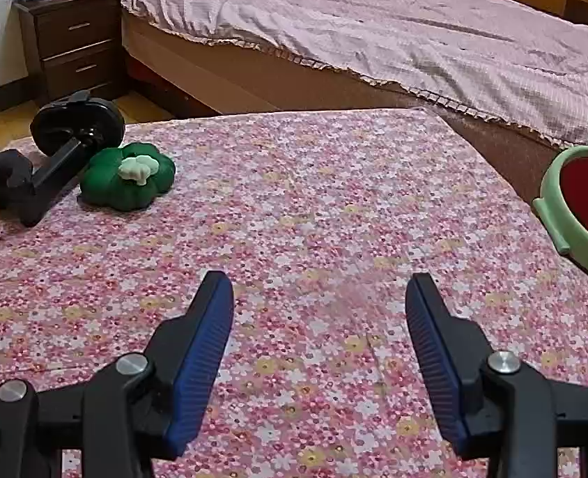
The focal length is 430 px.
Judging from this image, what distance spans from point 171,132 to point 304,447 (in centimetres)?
39.1

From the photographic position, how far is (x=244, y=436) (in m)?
0.236

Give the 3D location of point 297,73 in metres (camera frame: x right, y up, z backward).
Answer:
(0.007, 0.437, -1.080)

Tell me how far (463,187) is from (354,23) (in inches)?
37.29

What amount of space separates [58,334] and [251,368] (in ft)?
0.467

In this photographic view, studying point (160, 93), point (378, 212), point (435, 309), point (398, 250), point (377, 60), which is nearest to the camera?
point (435, 309)

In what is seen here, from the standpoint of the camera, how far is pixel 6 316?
27.5 cm

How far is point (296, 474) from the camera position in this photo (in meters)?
0.218

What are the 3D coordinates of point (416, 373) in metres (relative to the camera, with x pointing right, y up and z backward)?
(0.079, -0.091, -0.269)

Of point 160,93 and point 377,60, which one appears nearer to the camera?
point 377,60

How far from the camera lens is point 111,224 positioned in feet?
1.198

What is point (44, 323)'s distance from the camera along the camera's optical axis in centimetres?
27.8

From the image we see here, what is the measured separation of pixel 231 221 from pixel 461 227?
211mm

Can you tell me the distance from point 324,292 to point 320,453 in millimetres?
127

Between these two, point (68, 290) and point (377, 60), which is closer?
point (68, 290)

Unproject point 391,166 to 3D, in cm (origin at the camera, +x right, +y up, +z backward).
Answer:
(10.6, 7.8, -45.6)

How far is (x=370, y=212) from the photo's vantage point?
396 millimetres

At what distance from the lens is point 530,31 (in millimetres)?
1324

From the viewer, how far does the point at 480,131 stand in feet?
2.722

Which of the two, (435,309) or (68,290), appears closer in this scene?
(435,309)

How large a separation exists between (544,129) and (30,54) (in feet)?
6.485

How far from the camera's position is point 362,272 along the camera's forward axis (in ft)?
1.111

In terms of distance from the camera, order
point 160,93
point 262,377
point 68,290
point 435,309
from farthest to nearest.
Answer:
point 160,93 → point 68,290 → point 262,377 → point 435,309
